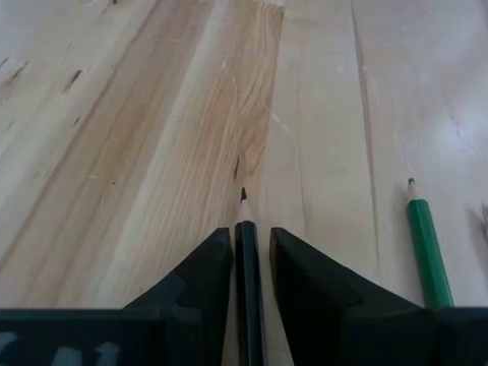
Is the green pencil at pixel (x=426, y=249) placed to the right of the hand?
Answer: yes
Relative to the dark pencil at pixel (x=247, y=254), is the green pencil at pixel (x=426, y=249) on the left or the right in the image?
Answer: right
